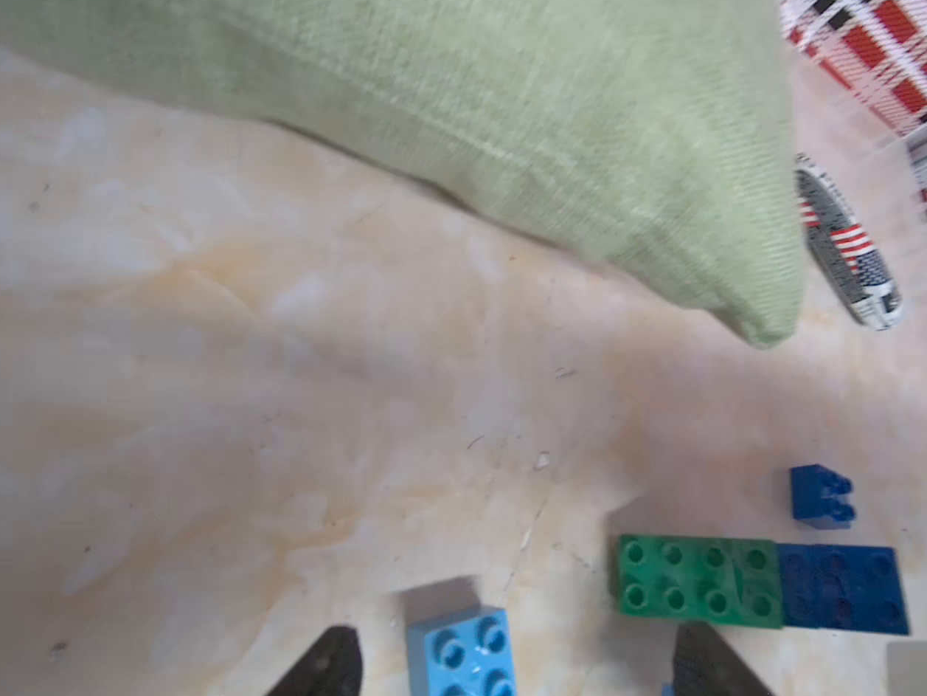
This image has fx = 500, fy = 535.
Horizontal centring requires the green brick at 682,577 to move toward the left.
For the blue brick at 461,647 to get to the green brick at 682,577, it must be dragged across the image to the right.
